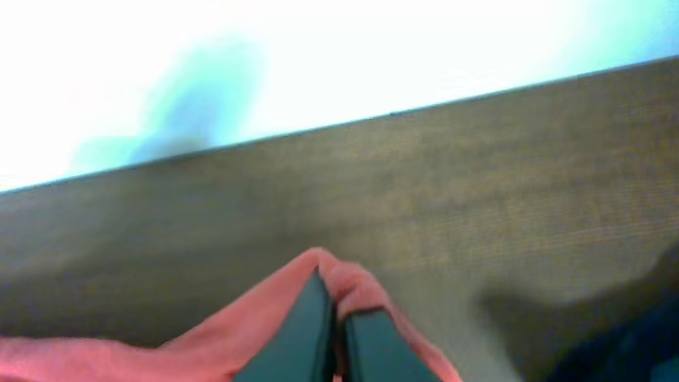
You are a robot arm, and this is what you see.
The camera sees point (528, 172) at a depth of 28.2 cm.
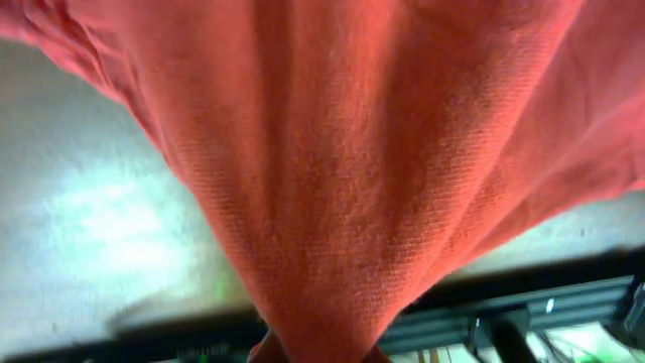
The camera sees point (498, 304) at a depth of 26.7 cm.
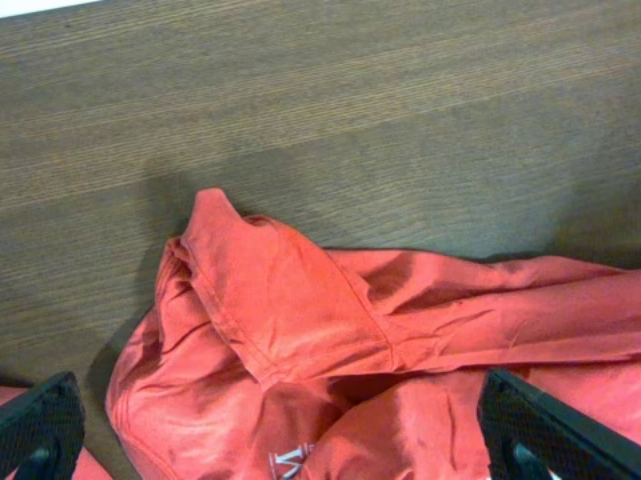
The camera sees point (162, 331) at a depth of 30.7 cm.
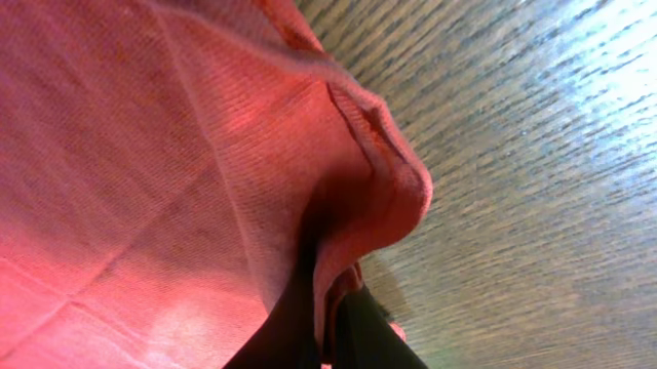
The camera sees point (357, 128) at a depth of 6.9 cm.
